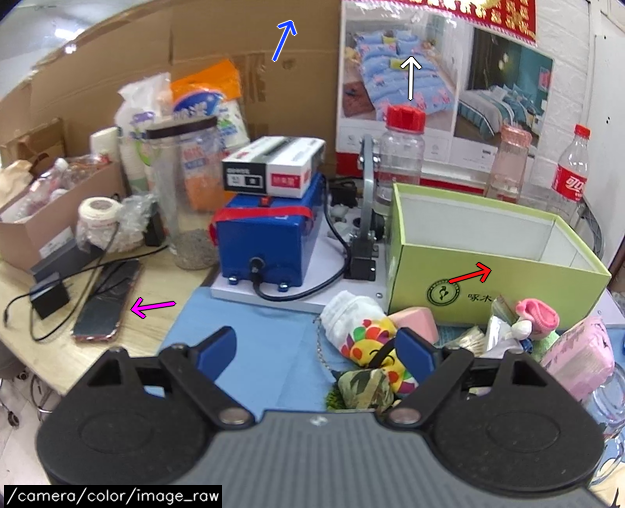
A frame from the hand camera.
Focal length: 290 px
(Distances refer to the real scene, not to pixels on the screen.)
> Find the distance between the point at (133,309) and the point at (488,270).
Somewhere around 41.4 cm.
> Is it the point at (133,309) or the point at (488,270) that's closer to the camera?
The point at (488,270) sits closer.
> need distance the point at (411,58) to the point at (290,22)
That's roughly 21.5 cm.
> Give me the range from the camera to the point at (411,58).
Depth: 38.4 cm.
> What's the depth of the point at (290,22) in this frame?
Approximately 37.3 cm.
